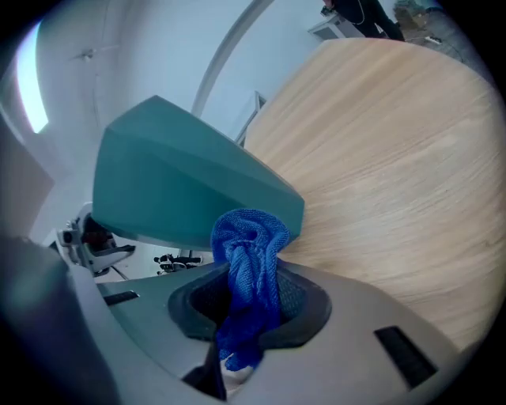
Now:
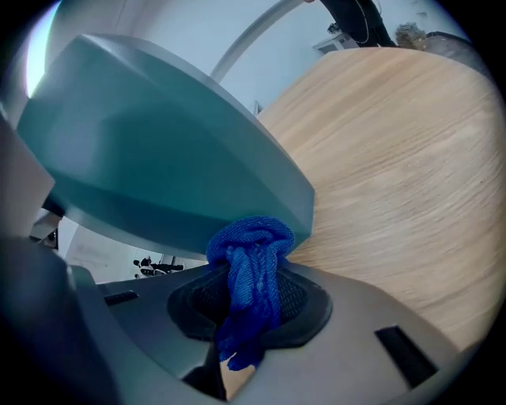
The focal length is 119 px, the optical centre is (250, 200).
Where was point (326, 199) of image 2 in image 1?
[317, 200]
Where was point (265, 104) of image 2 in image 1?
[266, 95]
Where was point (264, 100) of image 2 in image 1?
[264, 90]
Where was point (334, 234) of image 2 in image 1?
[322, 225]
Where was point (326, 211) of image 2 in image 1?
[317, 209]
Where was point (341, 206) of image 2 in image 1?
[328, 205]
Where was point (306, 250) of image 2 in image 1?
[303, 236]
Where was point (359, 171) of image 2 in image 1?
[342, 178]
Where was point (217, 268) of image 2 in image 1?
on the gripper
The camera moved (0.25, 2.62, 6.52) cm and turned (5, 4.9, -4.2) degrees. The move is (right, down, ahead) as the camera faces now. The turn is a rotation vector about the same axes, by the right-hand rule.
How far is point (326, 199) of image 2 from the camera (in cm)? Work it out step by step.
In image 1: (317, 200)
Lens distortion: too large to triangulate
Depth ≈ 14.4 cm
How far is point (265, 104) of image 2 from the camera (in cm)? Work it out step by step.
In image 1: (266, 95)
Lens distortion: too large to triangulate
Depth ≈ 157.1 cm
